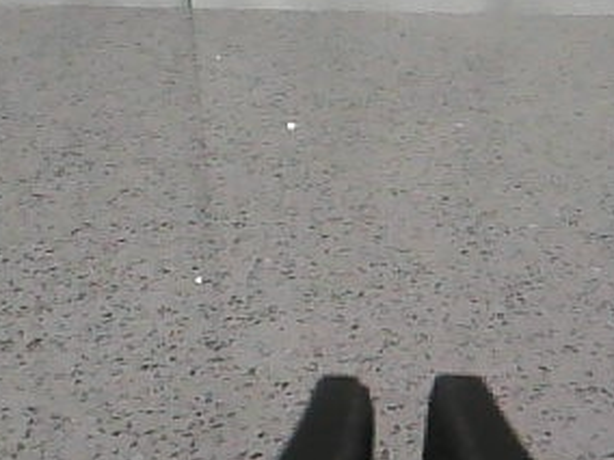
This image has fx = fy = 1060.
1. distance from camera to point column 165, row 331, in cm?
31.6 centimetres
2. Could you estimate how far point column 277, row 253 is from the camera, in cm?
35.6 centimetres
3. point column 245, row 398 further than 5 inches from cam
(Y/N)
Y
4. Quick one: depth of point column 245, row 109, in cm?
48.2 centimetres
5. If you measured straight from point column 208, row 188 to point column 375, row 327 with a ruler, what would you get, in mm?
116 millimetres
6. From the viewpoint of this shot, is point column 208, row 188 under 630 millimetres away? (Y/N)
Y
